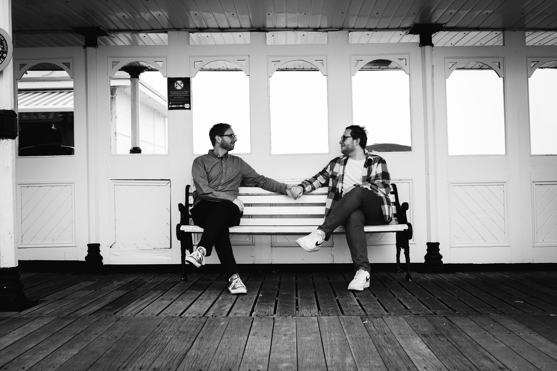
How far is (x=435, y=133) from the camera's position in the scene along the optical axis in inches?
188

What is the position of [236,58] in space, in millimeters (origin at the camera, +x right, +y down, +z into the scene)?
(-488, -1476, 4858)

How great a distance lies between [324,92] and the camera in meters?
4.86

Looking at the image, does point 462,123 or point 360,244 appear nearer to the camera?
point 360,244

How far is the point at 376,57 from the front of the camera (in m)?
4.83

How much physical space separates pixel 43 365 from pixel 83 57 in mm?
3835

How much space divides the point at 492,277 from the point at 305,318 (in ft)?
8.21

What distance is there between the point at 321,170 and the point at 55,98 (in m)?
3.26

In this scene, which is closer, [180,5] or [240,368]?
[240,368]

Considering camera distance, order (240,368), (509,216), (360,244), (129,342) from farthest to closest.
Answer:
(509,216)
(360,244)
(129,342)
(240,368)

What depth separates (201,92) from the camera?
193 inches

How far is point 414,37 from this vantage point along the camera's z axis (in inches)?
193

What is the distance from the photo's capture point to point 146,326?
107 inches

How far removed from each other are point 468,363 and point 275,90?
3.60 meters

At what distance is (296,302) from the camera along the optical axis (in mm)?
3319

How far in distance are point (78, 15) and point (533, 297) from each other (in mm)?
5084

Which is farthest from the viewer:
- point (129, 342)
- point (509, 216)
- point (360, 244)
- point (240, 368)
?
point (509, 216)

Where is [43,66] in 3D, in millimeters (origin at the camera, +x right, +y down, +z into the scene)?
(-2809, -1422, 5067)

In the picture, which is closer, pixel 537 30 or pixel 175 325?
pixel 175 325

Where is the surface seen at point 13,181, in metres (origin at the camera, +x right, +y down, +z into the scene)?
(-2.06, -0.03, 3.31)

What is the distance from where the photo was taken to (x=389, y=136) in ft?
15.8

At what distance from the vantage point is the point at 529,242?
4.75m

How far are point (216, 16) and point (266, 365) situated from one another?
3626 mm
